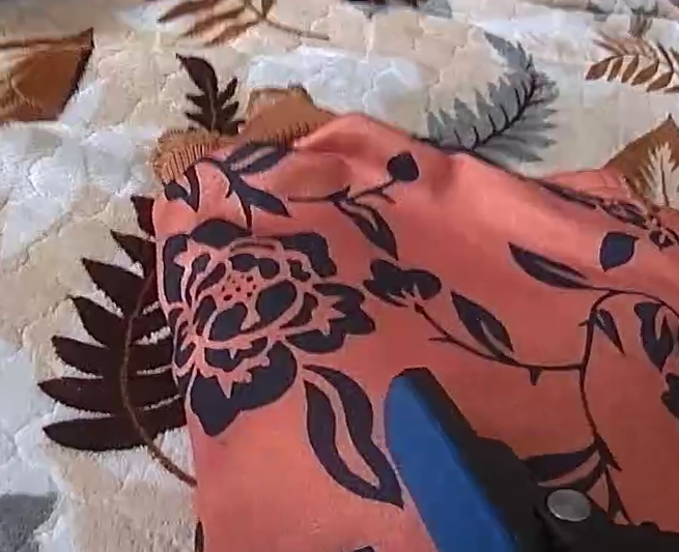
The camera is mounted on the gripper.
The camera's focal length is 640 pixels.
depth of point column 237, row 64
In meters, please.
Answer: 0.319 m
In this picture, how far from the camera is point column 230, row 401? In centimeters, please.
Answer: 15.5 cm
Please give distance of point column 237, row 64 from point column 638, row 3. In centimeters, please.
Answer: 44.2 cm
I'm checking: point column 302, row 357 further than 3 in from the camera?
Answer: yes
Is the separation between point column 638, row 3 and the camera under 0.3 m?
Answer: no
